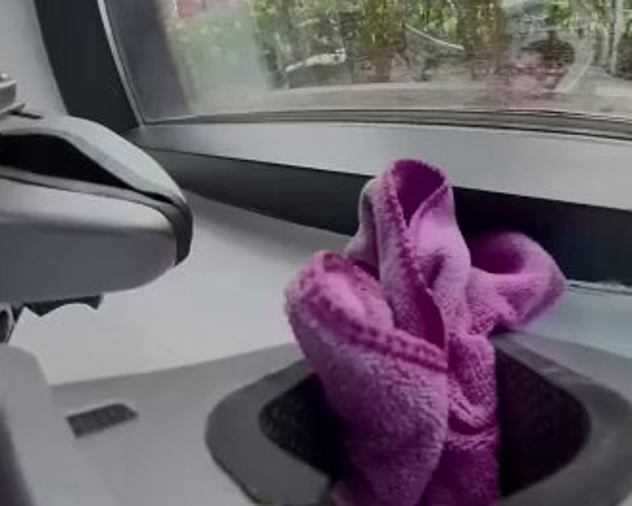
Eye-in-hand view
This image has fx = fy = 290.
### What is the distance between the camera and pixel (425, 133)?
15.3 centimeters

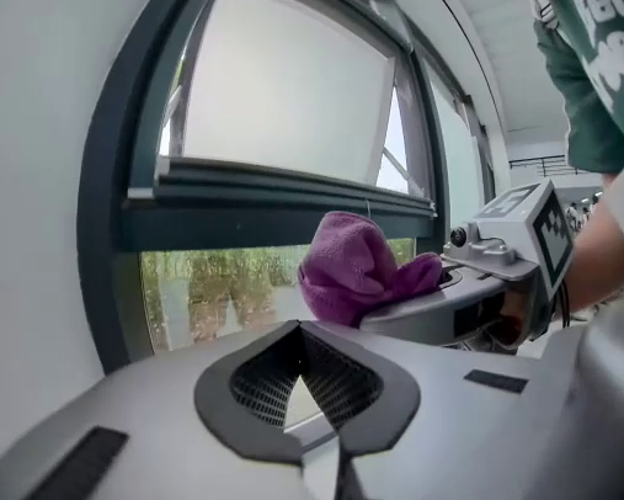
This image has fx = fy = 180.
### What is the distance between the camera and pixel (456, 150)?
103.6 centimeters

